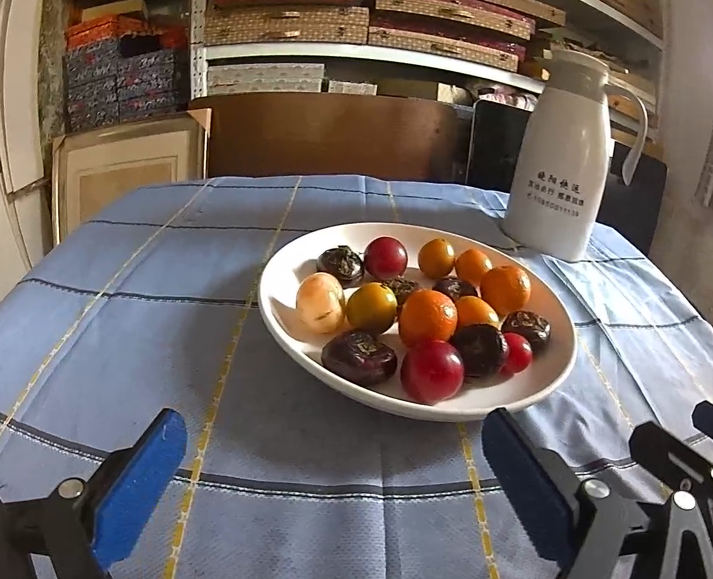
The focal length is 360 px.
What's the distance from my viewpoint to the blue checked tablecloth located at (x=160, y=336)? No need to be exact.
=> Seen from the camera, the blue checked tablecloth located at (x=160, y=336) lies at a depth of 25 centimetres.
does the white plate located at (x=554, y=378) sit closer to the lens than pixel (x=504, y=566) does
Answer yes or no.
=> No.
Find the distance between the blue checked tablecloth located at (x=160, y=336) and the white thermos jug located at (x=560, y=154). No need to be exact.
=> The distance separating the blue checked tablecloth located at (x=160, y=336) and the white thermos jug located at (x=560, y=154) is roughly 50 centimetres.
